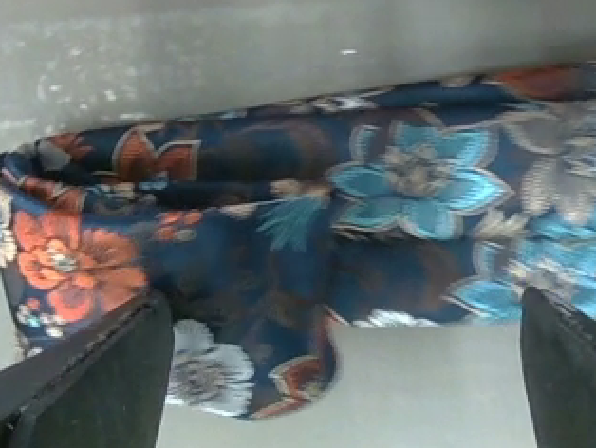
point 190,293 distance from lens (centimetres): 14.6
shallower of point 137,380 and point 471,245: point 137,380
closer one (point 130,23, point 207,374): point 207,374
3D distance between point 564,175 and point 190,293 (centimetres): 8.5
range to point 521,243 (centimetres): 17.1
estimated depth of point 564,175 (centimetres): 16.1
